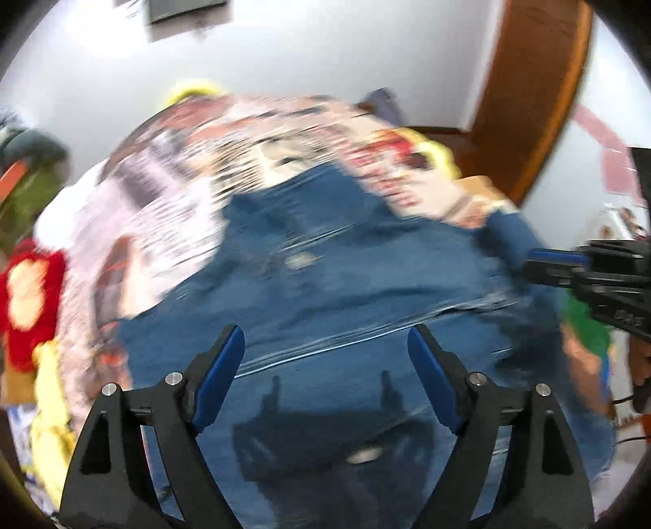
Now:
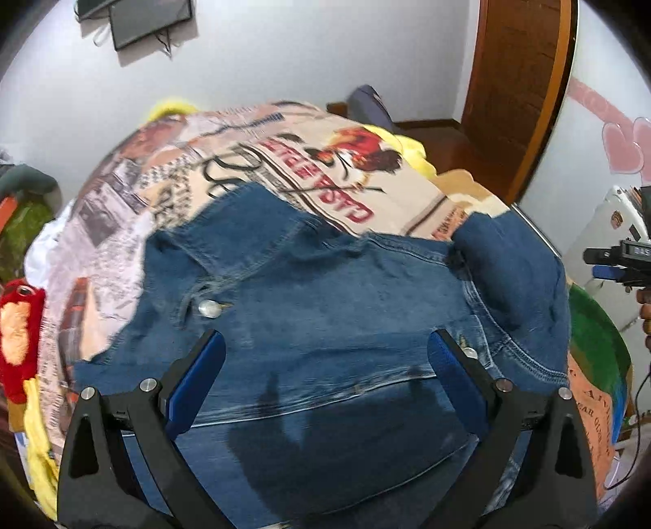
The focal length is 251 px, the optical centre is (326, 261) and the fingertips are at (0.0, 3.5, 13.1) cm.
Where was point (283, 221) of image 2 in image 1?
[363, 194]
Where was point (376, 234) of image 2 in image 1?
[424, 216]
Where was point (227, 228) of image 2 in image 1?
[316, 194]
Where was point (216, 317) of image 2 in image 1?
[304, 268]
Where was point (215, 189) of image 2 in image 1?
[279, 165]
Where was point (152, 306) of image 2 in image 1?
[235, 257]
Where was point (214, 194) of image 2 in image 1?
[280, 168]
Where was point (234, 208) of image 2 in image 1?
[322, 180]
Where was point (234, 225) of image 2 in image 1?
[323, 192]
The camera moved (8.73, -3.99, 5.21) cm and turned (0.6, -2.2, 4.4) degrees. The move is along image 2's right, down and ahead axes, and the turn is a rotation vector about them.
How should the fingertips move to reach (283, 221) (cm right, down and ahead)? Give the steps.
Match in image 1: (363, 194)
Lens distortion: small
Corrected for the turn = (363, 194) rotated by (-0.6, 2.2, -4.4) degrees = (368, 193)
Shift in x = 368 - 283 = 85 px
Pixels from centre = 368 - 326 = 42 px
Depth = (focal length * move right - pixels from centre * move ahead) / shift = (251 * 8.73 - 42 * 5.21) / 85 = (2191.23 - 218.82) / 85 = 1972.41 / 85 = 23.2 cm
Right of the camera ~ -4.1 cm
Down from the camera ~ -3.8 cm
Offset = (right, down, depth) - fingertips = (-4.1, -3.8, 23.2) - (0.0, 3.5, 13.1) = (-4.1, -7.3, 10.1) cm
Is that point where the fingertips would close? no
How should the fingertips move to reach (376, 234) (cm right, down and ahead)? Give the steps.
Match in image 1: (424, 216)
Lens distortion: too large to triangulate
Depth ~ 26.0 cm
Right of the camera = (x - centre x) * depth / focal length = (376 - 326) * 26.0 / 251 = 5.2 cm
Down from the camera = (y - centre y) * depth / focal length = (234 - 261) * 26.0 / 251 = -2.8 cm
Offset = (right, down, depth) - fingertips = (5.2, -2.8, 26.0) - (0.0, 3.5, 13.1) = (5.2, -6.3, 12.9) cm
Is that point where the fingertips would close? no
